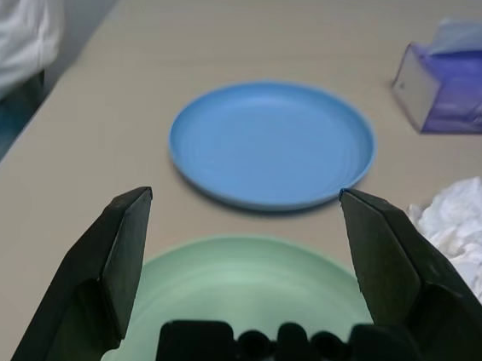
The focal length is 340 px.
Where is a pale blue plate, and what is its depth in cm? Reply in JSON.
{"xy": [264, 146], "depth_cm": 33.7}
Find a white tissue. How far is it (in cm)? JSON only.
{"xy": [455, 35], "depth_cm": 31.1}
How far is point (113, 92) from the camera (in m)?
0.460
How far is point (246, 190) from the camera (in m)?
0.292
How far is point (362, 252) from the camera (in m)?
0.101
